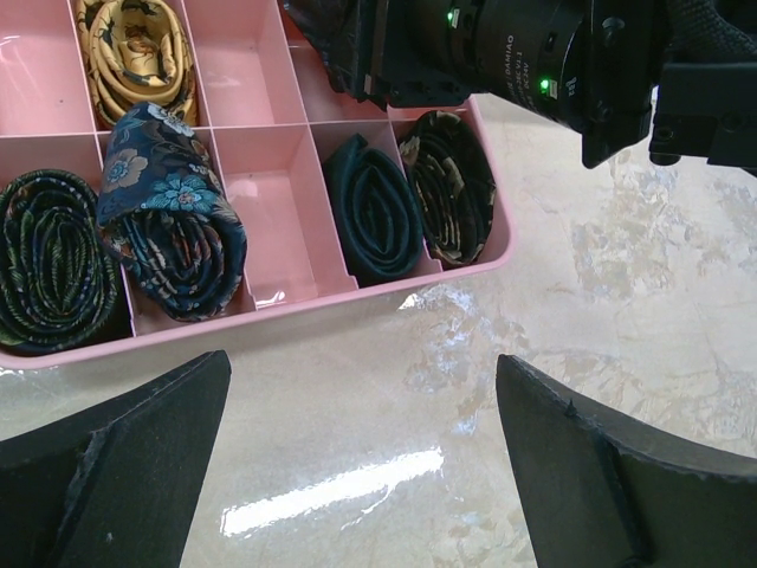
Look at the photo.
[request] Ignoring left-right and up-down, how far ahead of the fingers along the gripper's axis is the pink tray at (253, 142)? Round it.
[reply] Roughly 7 inches.
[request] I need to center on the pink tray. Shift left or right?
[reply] Left.
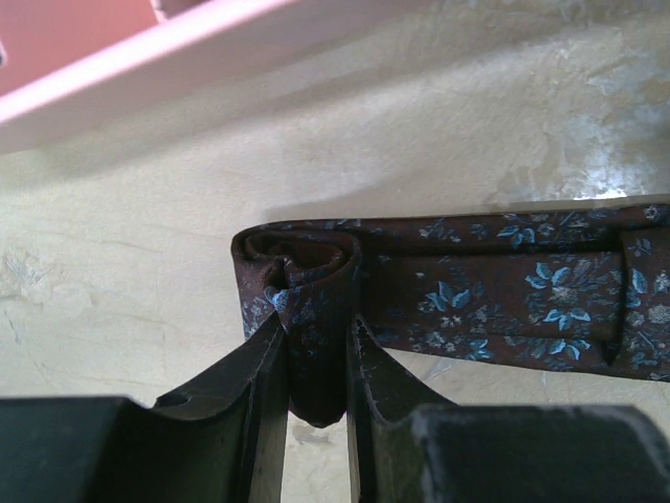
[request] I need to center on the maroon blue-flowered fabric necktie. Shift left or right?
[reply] Right.
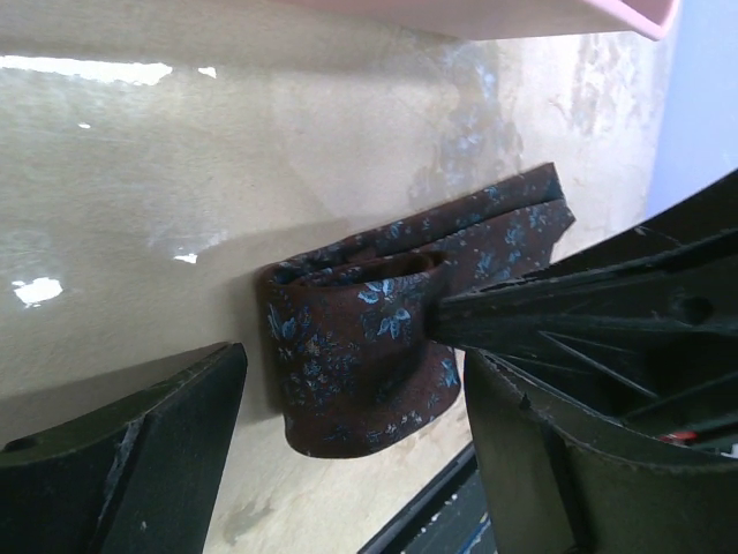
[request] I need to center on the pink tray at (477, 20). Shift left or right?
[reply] Right.
